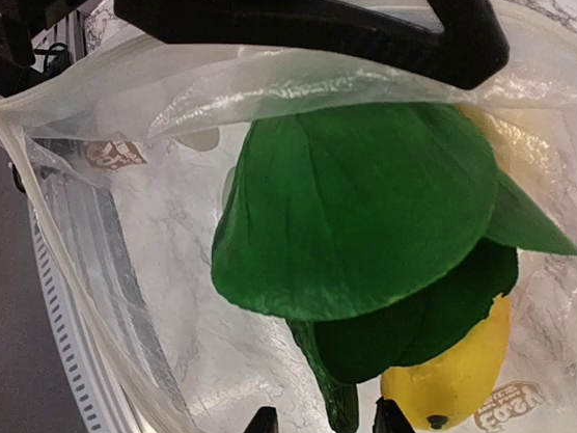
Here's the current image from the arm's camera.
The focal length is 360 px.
<question>With x growing to the right, is centre_x minus the bag at 561,131's x greater than zero?</question>
<answer>No.</answer>
<question>If detections are sorted by top-left-origin y in descending order, which comes first, the green leaf at 357,204 or the yellow fruit at 437,393?</question>
<answer>The yellow fruit.</answer>
